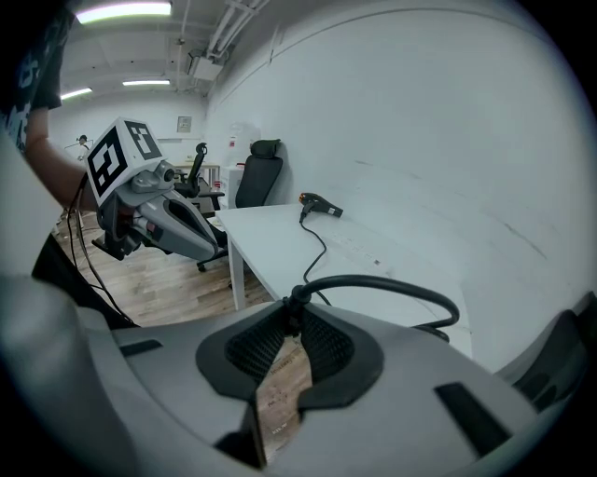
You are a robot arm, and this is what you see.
Query: Please compute the straight-line distance between point (181, 186) and point (264, 322).
(1) 417 cm
(2) 678 cm
(3) 1103 cm
(4) 256 cm
Result: (4) 256 cm
Query: Is the gap between the camera and point (396, 234) smaller than 30 cm?
(1) Yes
(2) No
Result: (2) No
Query: Camera distance of point (181, 186)?
(1) 346 cm
(2) 175 cm
(3) 683 cm
(4) 89 cm
Result: (2) 175 cm
Query: Camera-to-point (396, 146) range?
(1) 49 cm
(2) 77 cm
(3) 121 cm
Result: (1) 49 cm
Query: is point (424, 238) nearer to camera compared to point (264, 322)
(1) Yes
(2) No
Result: (2) No
